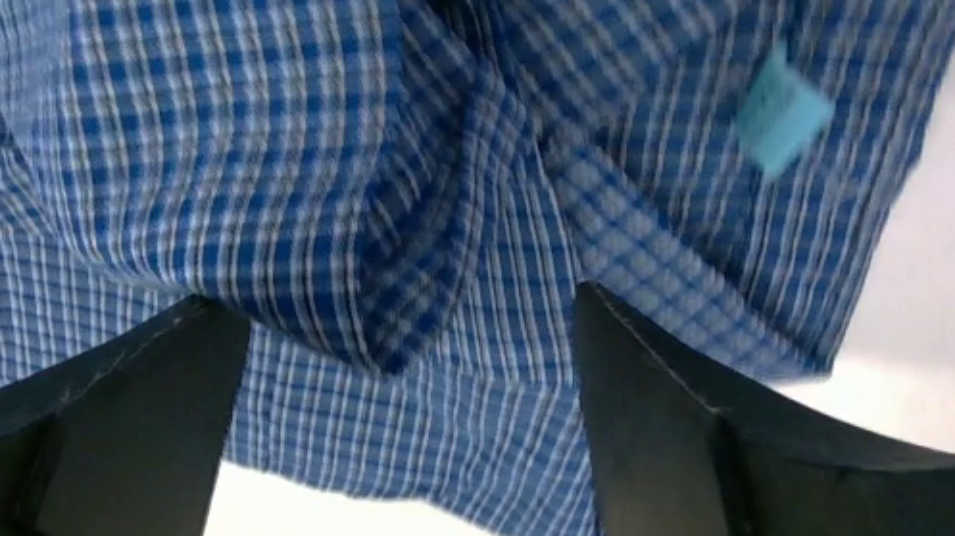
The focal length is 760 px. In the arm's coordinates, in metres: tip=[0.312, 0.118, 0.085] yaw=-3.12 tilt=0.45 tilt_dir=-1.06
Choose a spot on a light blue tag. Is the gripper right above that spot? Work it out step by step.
Light blue tag: at (781, 112)
Spot straight below the gripper: (406, 298)
Offset right in the picture: about 0.073 m
Offset up in the picture: about 0.026 m
Picture right, in the arm's axes = (cos(yaw), sin(yaw)) = (cos(-3.12), sin(-3.12)) = (-1.000, -0.022)
Picture up, in the arm's axes = (-sin(yaw), cos(yaw)) = (0.022, -1.000)
Move = offset right * picture right + offset up * picture up = 0.073 * (-1.000, -0.022) + 0.026 * (0.022, -1.000) = (-0.072, -0.028) m
Target = tip + move = (0.312, 0.118) + (-0.072, -0.028) = (0.240, 0.090) m
Distance to move = sqrt((-0.072)^2 + (-0.028)^2) = 0.077 m
Lined up (within 0.02 m)? 0.077 >= 0.02, so no
